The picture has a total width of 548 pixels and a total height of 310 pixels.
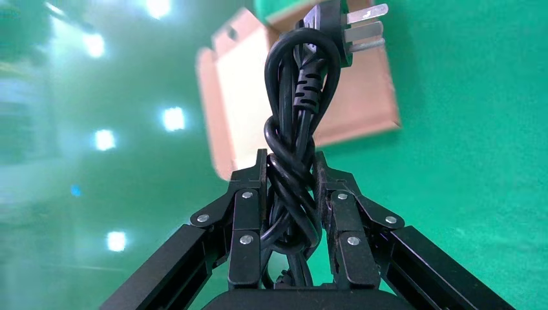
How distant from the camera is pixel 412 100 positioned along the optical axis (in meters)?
0.455

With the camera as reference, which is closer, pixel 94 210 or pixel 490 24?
pixel 490 24

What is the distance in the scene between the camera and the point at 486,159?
414 millimetres

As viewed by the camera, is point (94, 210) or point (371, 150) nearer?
point (371, 150)

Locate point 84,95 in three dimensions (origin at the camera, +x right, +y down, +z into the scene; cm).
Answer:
(-58.5, -19.5, 85.9)

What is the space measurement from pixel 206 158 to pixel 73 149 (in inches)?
21.76

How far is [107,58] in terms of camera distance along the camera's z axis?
0.802m

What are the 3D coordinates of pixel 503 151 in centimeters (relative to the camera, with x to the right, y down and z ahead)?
(33.2, -1.0, 40.4)

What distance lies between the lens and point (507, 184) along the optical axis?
1.328 feet

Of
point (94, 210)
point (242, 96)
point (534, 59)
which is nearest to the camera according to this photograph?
point (534, 59)

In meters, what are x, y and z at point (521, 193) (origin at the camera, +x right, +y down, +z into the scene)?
(0.353, 0.050, 0.399)

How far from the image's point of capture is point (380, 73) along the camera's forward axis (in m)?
0.475

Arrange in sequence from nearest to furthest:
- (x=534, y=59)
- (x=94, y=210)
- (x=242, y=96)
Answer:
(x=534, y=59), (x=242, y=96), (x=94, y=210)

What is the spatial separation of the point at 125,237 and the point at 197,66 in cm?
53.7

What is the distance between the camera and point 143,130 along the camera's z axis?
0.750m

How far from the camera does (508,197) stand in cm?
40.5

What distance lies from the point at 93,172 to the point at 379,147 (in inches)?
32.98

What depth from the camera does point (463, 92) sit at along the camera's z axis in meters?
0.423

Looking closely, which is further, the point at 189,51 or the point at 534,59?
the point at 189,51

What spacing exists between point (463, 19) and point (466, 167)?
0.737 feet

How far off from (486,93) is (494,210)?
0.567 ft

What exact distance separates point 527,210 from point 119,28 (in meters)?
0.977

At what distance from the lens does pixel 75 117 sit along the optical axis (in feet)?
2.919
